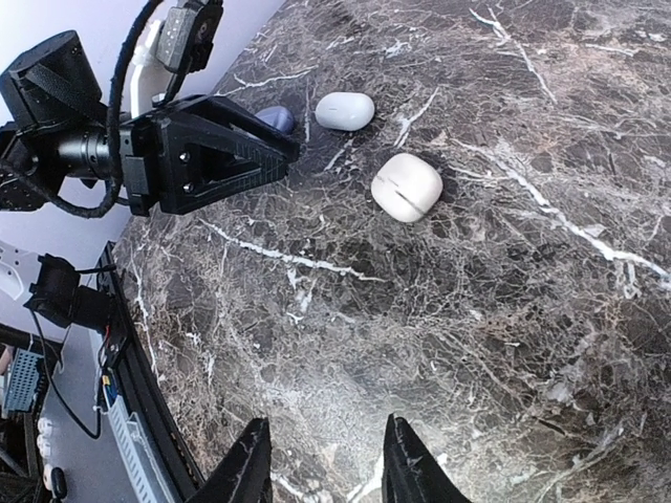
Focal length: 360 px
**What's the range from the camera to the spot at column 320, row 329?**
~0.264 m.

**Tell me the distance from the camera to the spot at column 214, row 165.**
~0.232 m.

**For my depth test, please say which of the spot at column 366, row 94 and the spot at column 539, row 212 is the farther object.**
The spot at column 366, row 94.

